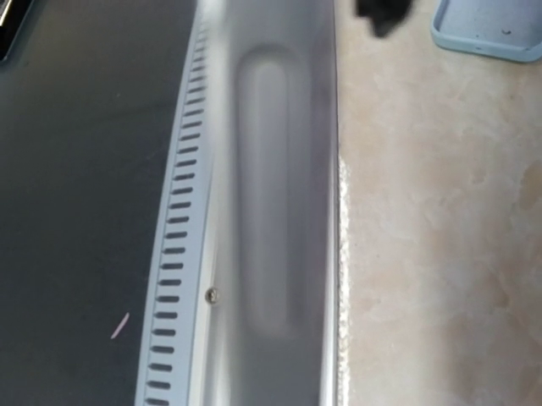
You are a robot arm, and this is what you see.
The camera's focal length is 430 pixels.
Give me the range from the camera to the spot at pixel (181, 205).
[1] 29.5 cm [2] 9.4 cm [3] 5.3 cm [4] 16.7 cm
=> [1]
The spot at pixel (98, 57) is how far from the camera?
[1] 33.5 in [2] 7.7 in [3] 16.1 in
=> [3]
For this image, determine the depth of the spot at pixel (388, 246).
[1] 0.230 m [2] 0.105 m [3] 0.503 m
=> [1]
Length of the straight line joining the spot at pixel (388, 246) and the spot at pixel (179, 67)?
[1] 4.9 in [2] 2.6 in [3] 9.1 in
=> [3]
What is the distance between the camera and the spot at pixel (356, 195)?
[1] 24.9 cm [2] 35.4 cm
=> [1]
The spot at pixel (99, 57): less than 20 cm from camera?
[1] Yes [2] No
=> [2]
